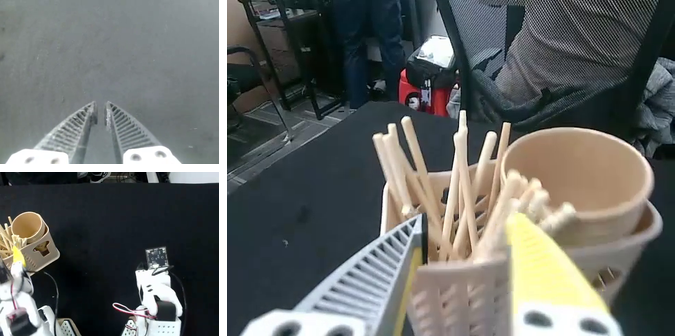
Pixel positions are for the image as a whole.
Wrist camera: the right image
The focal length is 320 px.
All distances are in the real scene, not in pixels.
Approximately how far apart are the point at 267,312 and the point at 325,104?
1.927 meters

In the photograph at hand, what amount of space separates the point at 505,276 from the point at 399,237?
0.076 metres

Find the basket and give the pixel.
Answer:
(618, 249)

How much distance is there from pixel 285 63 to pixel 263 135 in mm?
462

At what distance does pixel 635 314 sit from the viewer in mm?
291

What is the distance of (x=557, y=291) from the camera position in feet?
0.281

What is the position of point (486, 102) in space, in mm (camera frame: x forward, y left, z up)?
(806, -89, 166)

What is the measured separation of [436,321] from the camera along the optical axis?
0.183 m

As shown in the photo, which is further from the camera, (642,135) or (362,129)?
(642,135)

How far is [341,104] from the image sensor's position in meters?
2.060

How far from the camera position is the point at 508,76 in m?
0.755

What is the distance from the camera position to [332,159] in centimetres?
49.3

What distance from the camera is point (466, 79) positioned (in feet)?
2.718

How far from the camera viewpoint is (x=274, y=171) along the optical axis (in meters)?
0.477

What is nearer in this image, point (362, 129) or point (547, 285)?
point (547, 285)

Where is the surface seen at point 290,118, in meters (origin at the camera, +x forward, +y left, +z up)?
(1.976, 1.006, 0.314)

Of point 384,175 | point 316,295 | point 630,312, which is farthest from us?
point 384,175

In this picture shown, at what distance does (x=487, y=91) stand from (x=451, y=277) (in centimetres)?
67.6
